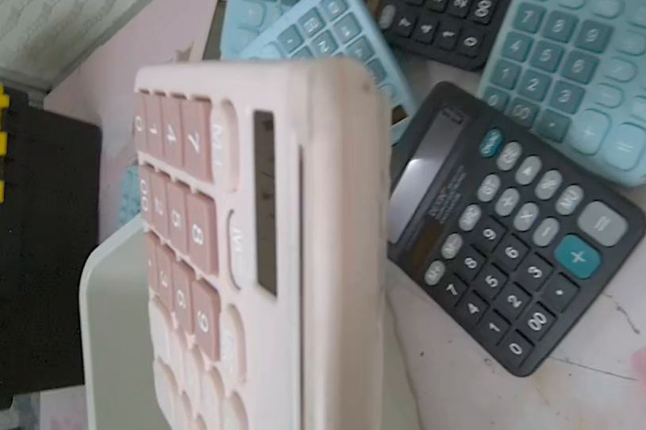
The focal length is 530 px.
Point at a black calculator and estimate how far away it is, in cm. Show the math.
Position in the image: (513, 232)
Edges: (435, 299), (551, 146)
Apparent size = sqrt((551 - 435)^2 + (299 - 146)^2) = 192 px
True size: about 11.6 cm
Depth = focal length * true size / apparent size = 530 * 11.6 / 192 = 32.0 cm
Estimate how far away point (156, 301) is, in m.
0.20
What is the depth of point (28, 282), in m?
0.63
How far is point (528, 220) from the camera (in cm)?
32.0
